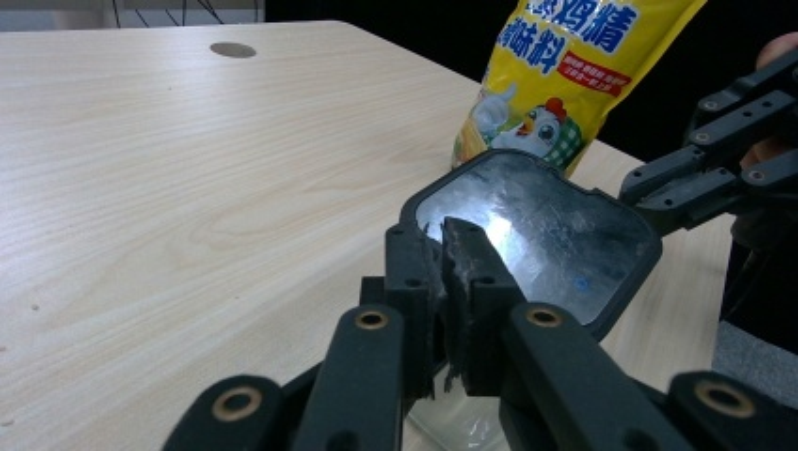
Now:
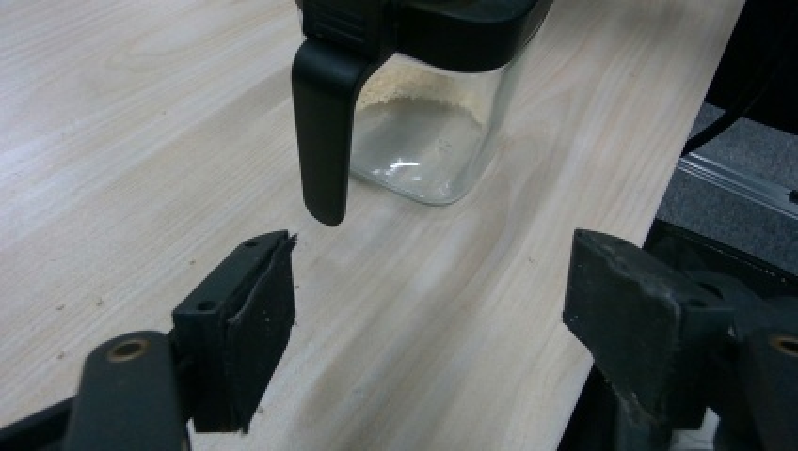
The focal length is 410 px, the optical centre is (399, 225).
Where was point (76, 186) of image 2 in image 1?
[144, 371]
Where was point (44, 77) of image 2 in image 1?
[133, 242]
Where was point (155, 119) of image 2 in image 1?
[228, 303]
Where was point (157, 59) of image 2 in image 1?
[236, 238]
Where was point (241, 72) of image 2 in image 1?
[311, 264]
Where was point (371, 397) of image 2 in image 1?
out of view
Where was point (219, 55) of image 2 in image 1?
[292, 243]
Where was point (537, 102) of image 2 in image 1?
hidden
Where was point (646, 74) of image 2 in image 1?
[661, 317]
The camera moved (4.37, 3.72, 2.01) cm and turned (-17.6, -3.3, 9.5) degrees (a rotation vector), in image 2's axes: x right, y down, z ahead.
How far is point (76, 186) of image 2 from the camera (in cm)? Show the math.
In image 1: (144, 371)
Lens distortion: small
Corrected for the turn = (144, 371) rotated by (17.6, 3.3, -9.5) degrees = (206, 271)
Shift in x = 206 - 76 = 130 px
Pixels from centre = 206 - 399 = -193 px
Depth = (focal length · move right - pixels from centre · move ahead) / shift = (410 · 4.37 - (-193) · 2.01) / 130 = (1791.7 - (-387.93)) / 130 = 2179.63 / 130 = 16.8 cm
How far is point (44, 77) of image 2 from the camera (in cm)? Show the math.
In image 1: (133, 242)
Lens distortion: small
Corrected for the turn = (133, 242) rotated by (17.6, 3.3, -9.5) degrees = (157, 158)
Shift in x = 157 - 44 = 113 px
Pixels from centre = 157 - 399 = -242 px
Depth = (focal length · move right - pixels from centre · move ahead) / shift = (410 · 4.37 - (-242) · 2.01) / 113 = (1791.7 - (-486.42)) / 113 = 2278.12 / 113 = 20.2 cm
